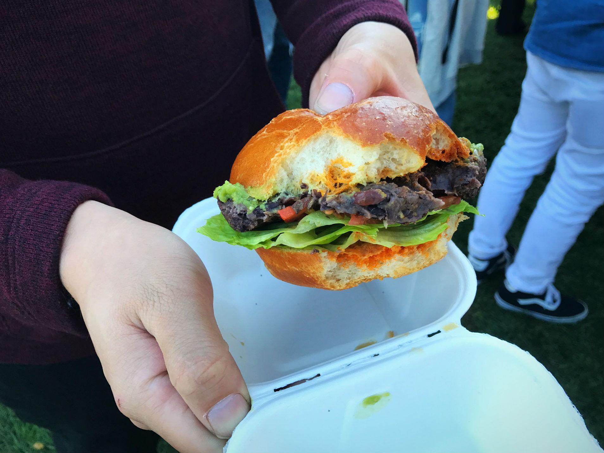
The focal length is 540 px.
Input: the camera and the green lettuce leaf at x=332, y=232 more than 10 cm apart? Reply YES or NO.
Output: YES
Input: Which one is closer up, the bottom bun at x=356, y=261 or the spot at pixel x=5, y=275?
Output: The spot at pixel x=5, y=275
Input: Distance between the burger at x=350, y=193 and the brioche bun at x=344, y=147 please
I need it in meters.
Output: 0.018 m
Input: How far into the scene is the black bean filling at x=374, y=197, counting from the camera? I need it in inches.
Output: 8.0 in
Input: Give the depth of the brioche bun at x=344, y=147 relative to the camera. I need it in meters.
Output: 0.207 m
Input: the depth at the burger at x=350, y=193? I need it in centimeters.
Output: 20.8 cm
